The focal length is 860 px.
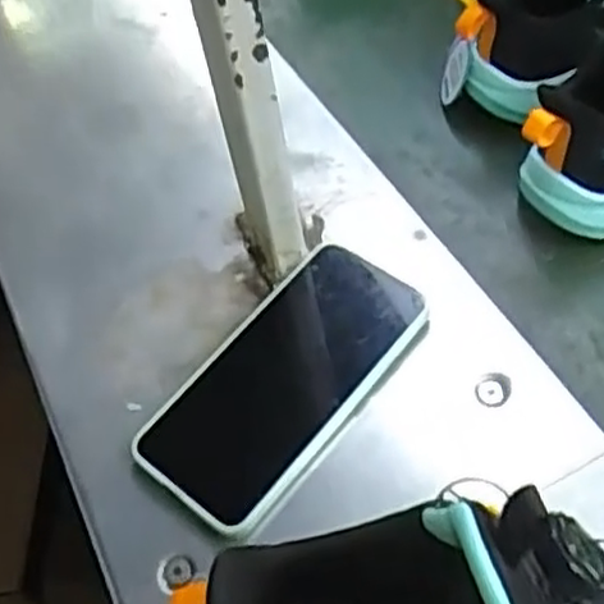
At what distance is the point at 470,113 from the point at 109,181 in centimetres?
24.9

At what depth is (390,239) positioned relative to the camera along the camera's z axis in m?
0.498

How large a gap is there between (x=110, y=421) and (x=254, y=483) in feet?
0.297

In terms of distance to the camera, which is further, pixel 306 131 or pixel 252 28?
pixel 306 131

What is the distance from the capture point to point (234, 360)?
456 mm

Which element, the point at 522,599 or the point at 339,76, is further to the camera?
the point at 339,76

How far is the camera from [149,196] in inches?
21.57

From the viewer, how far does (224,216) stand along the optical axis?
53.4 centimetres

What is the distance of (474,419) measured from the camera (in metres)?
0.433

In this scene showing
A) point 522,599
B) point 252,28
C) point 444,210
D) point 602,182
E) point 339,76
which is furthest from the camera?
point 339,76

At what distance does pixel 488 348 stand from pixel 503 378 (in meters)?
0.018

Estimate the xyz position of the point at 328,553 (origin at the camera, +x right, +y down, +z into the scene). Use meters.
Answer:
(0.010, 0.093, 0.326)

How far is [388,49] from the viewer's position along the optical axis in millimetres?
667

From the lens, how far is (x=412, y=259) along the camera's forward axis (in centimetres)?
49.1

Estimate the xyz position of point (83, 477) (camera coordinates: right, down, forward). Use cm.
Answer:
(-10.9, 8.8, 43.9)

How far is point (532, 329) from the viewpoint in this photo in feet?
1.575

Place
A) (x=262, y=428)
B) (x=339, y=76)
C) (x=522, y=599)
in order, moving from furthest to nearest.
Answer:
(x=339, y=76) > (x=262, y=428) > (x=522, y=599)

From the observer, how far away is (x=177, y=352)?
0.472 meters

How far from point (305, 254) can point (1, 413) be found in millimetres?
744

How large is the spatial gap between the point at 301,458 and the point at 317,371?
1.87 inches

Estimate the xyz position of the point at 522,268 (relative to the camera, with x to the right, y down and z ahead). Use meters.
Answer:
(0.131, -0.020, 0.508)

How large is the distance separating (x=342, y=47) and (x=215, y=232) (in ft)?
0.780

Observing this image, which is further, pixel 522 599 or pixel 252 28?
pixel 252 28
